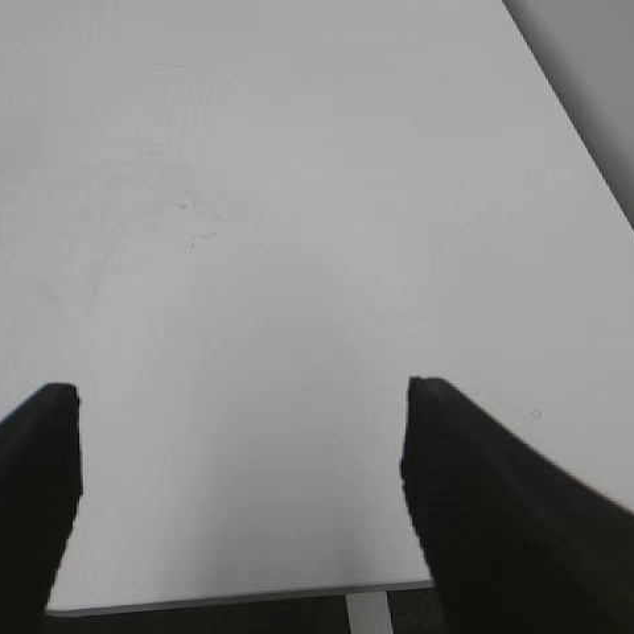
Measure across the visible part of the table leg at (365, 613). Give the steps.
Physical span ≈ 2.0 cm
Opposite edges: (347, 614), (388, 612)
Span in pixels = √((388 - 347)² + (614 - 612)²) = 41 px
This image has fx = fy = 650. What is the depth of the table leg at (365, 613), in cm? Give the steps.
Depth = focal length · physical span / span in pixels = 650 · 2.0 / 41 = 31.7 cm
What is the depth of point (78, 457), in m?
0.118
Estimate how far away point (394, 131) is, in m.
0.521
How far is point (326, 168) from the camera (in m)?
0.495
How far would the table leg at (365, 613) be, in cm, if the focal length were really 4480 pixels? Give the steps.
Depth = focal length · physical span / span in pixels = 4480 · 2.0 / 41 = 218.5 cm
